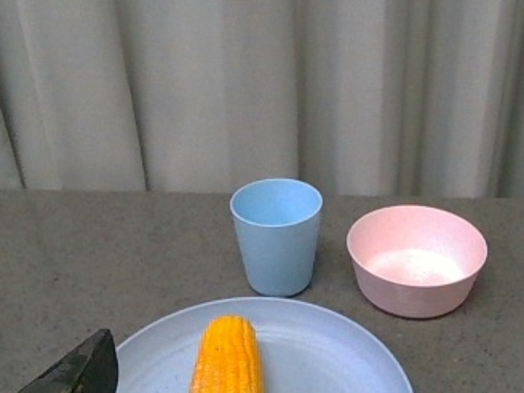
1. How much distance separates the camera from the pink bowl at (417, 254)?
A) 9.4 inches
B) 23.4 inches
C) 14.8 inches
B) 23.4 inches
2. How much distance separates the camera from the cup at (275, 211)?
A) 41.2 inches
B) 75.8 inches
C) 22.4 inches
C) 22.4 inches
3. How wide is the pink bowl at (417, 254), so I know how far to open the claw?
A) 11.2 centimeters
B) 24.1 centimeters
A) 11.2 centimeters
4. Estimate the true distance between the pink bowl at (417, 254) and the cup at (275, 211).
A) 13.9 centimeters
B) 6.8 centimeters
A) 13.9 centimeters
